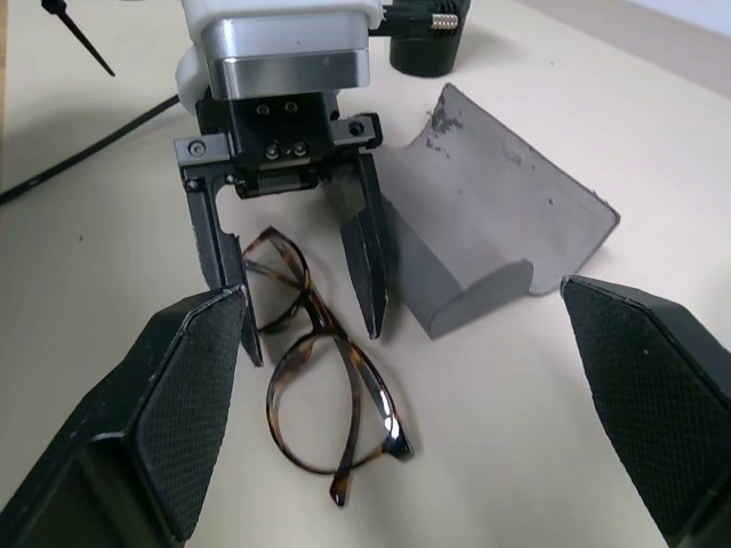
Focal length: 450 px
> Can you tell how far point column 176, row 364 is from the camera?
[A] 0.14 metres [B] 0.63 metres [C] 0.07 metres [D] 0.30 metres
[C] 0.07 metres
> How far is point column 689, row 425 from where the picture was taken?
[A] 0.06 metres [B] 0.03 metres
[A] 0.06 metres
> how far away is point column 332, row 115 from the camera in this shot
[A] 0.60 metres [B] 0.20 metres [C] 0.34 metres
[B] 0.20 metres
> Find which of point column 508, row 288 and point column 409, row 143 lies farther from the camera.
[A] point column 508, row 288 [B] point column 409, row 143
[B] point column 409, row 143
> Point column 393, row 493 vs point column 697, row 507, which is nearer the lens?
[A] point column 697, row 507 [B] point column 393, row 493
[A] point column 697, row 507
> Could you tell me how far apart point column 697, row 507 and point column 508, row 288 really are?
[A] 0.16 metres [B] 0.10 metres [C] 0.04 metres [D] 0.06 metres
[A] 0.16 metres
